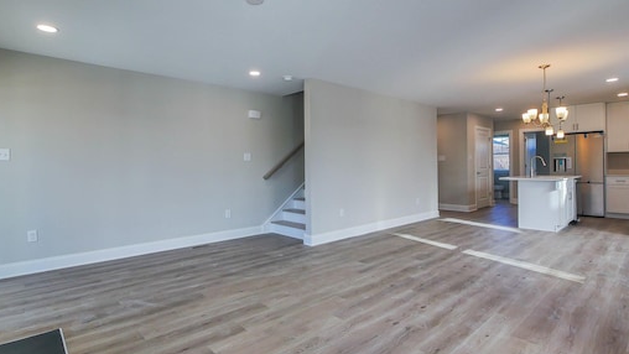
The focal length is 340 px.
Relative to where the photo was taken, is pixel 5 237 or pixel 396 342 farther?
pixel 5 237

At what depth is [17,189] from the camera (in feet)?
11.6

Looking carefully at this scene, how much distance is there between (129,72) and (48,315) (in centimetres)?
297

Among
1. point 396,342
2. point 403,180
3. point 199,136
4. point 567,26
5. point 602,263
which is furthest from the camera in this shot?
point 403,180

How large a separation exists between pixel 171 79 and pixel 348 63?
96.7 inches

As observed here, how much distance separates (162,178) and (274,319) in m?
2.90

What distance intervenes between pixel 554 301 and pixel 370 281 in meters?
1.50

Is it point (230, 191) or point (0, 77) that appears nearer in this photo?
point (0, 77)

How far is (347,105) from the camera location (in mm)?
5441

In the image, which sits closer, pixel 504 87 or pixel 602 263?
pixel 602 263

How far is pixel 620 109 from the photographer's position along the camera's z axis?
23.2 ft

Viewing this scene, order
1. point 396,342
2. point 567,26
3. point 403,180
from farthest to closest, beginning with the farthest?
point 403,180 → point 567,26 → point 396,342

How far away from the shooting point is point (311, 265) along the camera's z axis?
3.92 meters

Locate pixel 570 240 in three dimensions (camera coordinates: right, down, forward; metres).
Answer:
(3.70, 0.92, 5.08)

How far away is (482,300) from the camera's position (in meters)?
2.92

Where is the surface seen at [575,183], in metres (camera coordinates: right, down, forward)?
(5.04, 0.13, 6.79)

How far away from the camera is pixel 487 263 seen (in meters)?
3.97

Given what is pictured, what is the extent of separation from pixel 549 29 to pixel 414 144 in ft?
12.1

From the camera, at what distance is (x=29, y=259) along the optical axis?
3.60 metres

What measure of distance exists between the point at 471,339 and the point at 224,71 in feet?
12.9

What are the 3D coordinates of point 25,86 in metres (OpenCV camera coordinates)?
(-3.16, -1.00, 3.58)

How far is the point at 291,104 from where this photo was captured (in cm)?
614

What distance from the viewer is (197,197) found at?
4933 mm
